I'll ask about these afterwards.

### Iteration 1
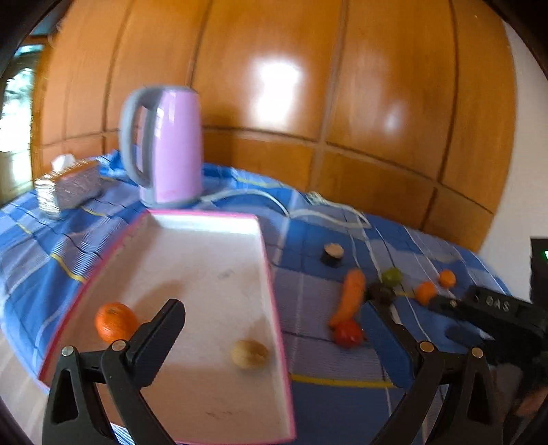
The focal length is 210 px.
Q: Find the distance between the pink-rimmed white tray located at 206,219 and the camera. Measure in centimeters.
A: 31.7cm.
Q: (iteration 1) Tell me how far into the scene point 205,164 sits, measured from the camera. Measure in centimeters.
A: 54.0cm or so.

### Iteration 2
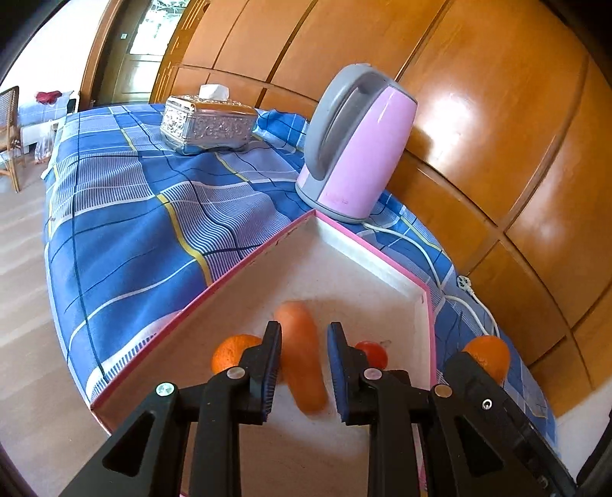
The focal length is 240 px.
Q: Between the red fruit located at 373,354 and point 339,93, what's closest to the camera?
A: The red fruit located at 373,354 is nearer the lens.
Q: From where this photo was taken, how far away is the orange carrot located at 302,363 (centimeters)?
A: 14.1cm.
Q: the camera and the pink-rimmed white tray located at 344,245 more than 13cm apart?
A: yes
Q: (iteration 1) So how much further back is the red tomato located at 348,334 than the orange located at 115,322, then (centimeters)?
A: Looks like 5.4cm.
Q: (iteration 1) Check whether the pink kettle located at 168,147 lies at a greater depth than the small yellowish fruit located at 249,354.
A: yes

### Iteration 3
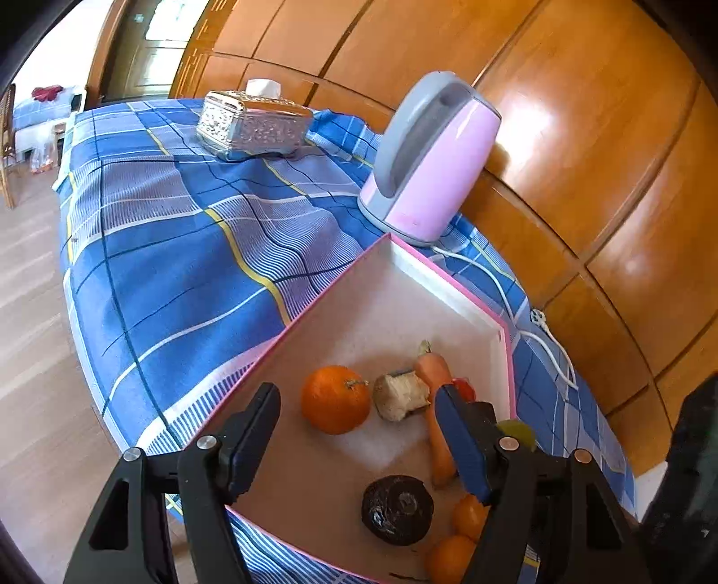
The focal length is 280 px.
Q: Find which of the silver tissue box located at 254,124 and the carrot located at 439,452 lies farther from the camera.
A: Probably the silver tissue box.
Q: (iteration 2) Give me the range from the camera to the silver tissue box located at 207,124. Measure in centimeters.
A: 33.4cm.
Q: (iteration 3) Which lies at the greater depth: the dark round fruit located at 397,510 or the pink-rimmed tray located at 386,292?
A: The pink-rimmed tray lies farther out.
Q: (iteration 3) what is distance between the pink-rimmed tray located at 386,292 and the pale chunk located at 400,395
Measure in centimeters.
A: Just about 13.3cm.
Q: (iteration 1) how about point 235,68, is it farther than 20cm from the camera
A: yes
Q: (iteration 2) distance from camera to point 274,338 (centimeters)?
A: That's 10.4cm.
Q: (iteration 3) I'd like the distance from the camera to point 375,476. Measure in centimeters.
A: Depth: 14.4cm.
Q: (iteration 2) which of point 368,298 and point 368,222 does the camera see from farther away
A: Point 368,222.
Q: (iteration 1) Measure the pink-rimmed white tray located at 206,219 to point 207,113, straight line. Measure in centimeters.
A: They're about 37.0cm apart.
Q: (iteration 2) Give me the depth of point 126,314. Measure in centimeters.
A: 12.6cm, roughly.
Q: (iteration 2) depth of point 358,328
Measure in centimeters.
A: Roughly 21.7cm from the viewpoint.
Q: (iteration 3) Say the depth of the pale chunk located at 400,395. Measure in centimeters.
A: 16.2cm, roughly.
